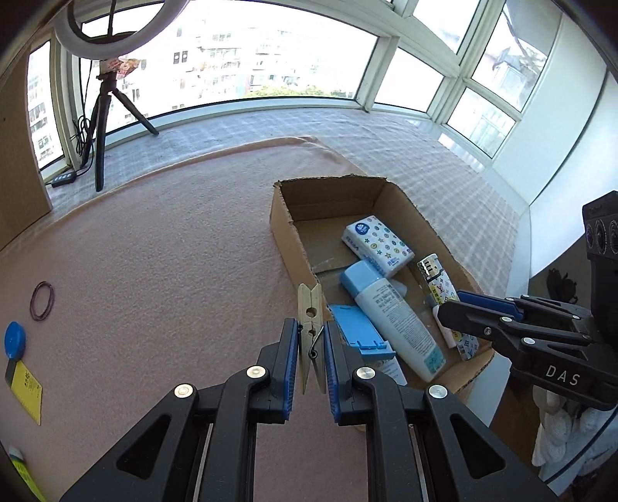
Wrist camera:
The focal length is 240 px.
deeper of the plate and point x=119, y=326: no plate in this image
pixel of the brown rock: brown rock not found
